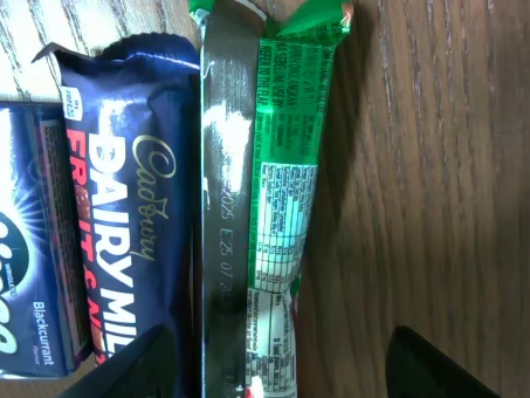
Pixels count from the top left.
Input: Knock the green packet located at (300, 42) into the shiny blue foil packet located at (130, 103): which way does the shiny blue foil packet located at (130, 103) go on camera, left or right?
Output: Left.
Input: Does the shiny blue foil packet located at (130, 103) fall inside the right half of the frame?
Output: No.
